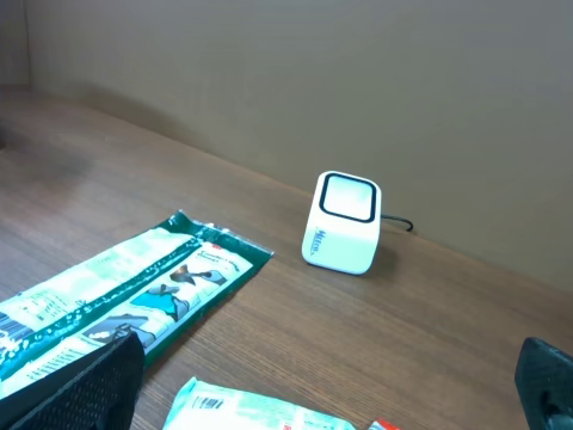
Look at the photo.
How far forward is the barcode at (203, 404), measured from the fingertips along where the gripper points?
10.8 centimetres
I need to line up with the green packet at (147, 287). How far sideways?
Left 16.8 centimetres
Teleop check: in the wrist view, should I jog up or down to line up with the barcode at (203, 404), and how far?
Down 15.0 centimetres
Which direction, left or right, aligns the end effector with the barcode at (203, 404)?
Left
